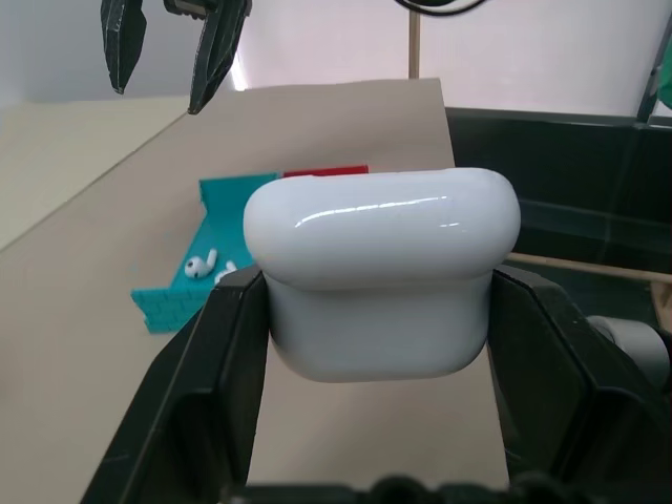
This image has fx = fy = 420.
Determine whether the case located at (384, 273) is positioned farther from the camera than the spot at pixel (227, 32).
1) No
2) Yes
1) No

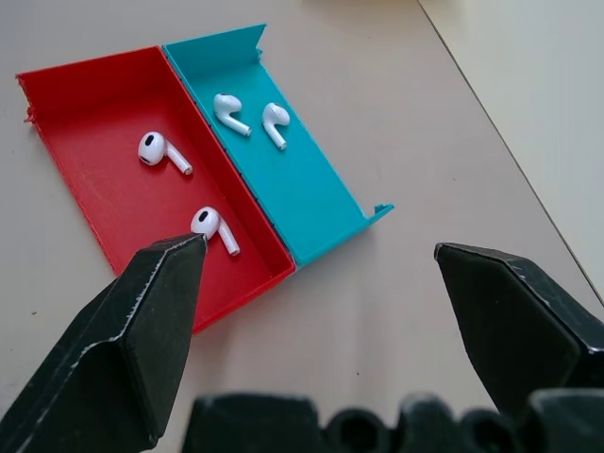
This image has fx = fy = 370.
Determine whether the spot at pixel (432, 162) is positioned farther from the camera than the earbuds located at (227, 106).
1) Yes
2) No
1) Yes

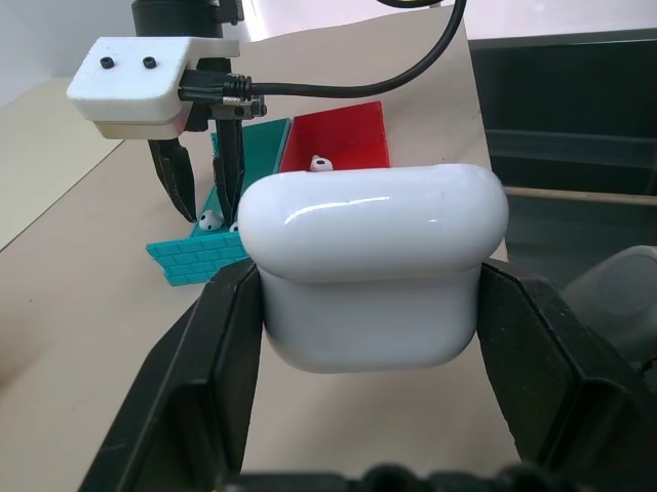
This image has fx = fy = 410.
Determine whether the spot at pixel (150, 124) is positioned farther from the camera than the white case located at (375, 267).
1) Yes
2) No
1) Yes

